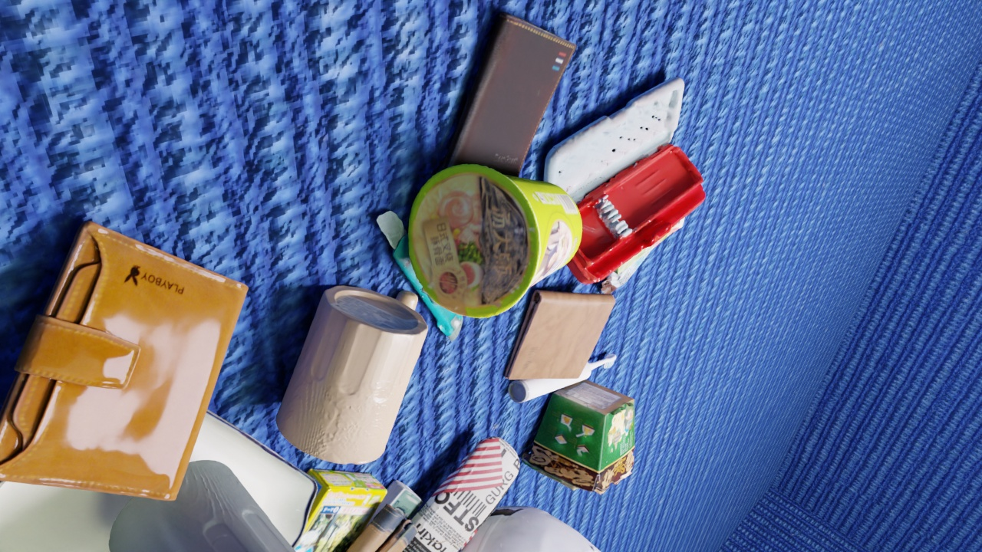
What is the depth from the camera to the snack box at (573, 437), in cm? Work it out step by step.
Edges: (610, 389), (569, 485)
Actual size across the line of sight ≈ 13.5 cm
Size in pixels = √((610 - 569)² + (485 - 389)²) = 104 px
Focal length ≈ 700 px
Depth = focal length × actual size / size in pixels = 700 × 13.5 / 104 = 90.9 cm
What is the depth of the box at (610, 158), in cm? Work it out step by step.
Edges: (544, 177), (684, 86)
Actual size across the line of sight ≈ 16.7 cm
Size in pixels = √((684 - 544)² + (177 - 86)²) = 167 px
Depth = focal length × actual size / size in pixels = 700 × 16.7 / 167 = 70.0 cm
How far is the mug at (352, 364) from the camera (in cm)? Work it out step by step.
Edges: (405, 291), (341, 464)
Actual size across the line of sight ≈ 14.0 cm
Size in pixels = √((405 - 341)² + (464 - 291)²) = 184 px
Depth = focal length × actual size / size in pixels = 700 × 14.0 / 184 = 53.3 cm
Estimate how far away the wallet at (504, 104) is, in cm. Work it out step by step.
Edges: (516, 17), (450, 166)
Actual size across the line of sight ≈ 12.7 cm
Size in pixels = √((516 - 450)² + (166 - 17)²) = 163 px
Depth = focal length × actual size / size in pixels = 700 × 12.7 / 163 = 54.5 cm
